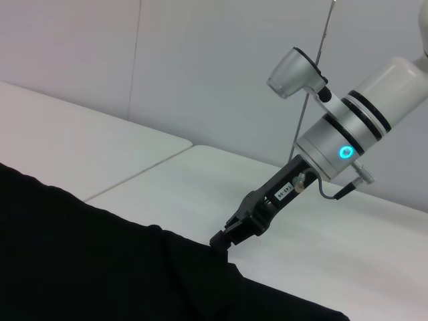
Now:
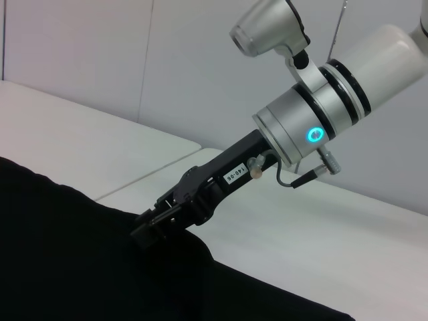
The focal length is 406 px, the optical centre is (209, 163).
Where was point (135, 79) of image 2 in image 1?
[124, 76]
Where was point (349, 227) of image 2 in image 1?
[341, 223]
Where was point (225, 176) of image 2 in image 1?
moved
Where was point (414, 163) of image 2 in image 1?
[405, 157]
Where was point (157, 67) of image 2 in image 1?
[146, 64]
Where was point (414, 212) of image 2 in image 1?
[406, 207]
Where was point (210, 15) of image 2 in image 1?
[199, 10]
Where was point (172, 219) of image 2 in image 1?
moved
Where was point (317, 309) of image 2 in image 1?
[309, 307]
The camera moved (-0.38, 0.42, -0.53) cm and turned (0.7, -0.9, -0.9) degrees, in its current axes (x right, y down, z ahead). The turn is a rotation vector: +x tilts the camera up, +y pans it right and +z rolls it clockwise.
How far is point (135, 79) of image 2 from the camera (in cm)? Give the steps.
Same point in image 1: (124, 76)
Lens distortion: small
Corrected for the turn = (124, 76) rotated by (-0.7, 0.9, 0.9) degrees = (132, 80)
Disparity in x = 132 - 135 = -3 px, too small to triangulate
Depth by eye ≈ 93.6 cm
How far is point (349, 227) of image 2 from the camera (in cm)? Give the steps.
Same point in image 1: (341, 223)
Lens distortion: small
Corrected for the turn = (341, 223) rotated by (-0.7, 0.9, 0.9) degrees = (347, 231)
Disparity in y = 231 - 227 = 4 px, too small to triangulate
Depth by eye ≈ 64.0 cm
